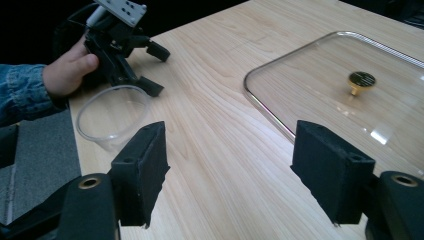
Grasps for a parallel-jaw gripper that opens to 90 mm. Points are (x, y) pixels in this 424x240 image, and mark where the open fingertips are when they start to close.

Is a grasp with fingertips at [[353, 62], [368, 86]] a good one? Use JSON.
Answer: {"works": false, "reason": "finger_hits_object"}

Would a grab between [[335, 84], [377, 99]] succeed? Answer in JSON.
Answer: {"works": true}

